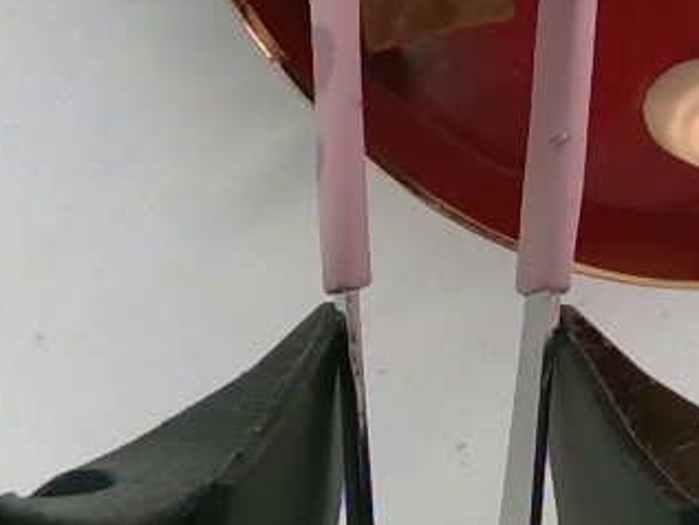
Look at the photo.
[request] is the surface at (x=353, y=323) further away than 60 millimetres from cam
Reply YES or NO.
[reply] YES
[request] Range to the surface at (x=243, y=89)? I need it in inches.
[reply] approximately 7.7 inches
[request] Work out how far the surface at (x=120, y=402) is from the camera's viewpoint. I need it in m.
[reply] approximately 0.232 metres
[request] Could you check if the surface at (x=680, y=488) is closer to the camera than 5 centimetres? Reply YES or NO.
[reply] NO
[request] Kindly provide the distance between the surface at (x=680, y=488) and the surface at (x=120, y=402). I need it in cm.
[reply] approximately 18.4 centimetres
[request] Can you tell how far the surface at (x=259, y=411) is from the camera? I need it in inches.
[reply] approximately 3.9 inches
